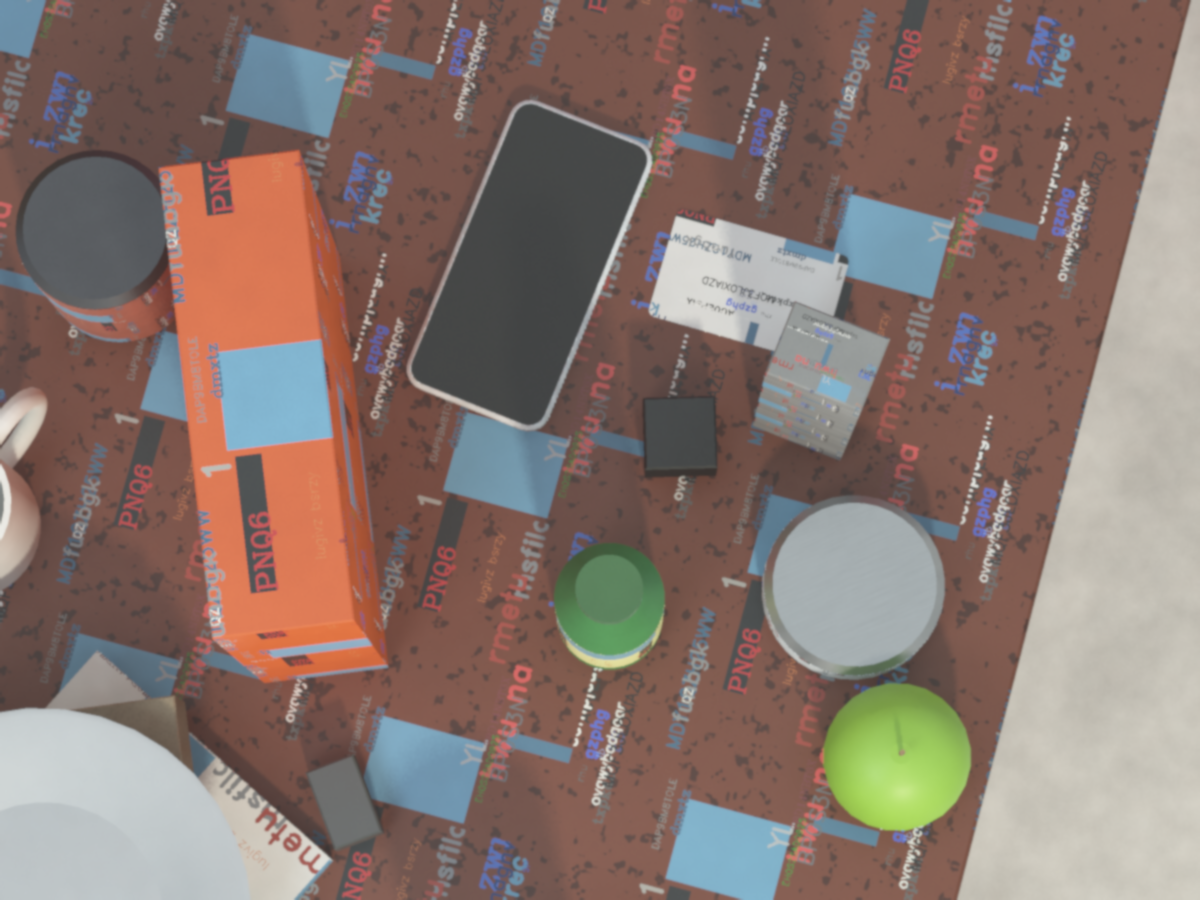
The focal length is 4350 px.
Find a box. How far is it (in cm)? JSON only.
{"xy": [818, 380], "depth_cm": 190.0}
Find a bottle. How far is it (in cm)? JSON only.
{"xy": [609, 605], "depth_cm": 192.1}
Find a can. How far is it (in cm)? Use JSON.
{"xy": [853, 587], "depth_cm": 203.9}
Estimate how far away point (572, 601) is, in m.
1.947
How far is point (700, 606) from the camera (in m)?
2.073
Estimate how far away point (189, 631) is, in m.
2.073
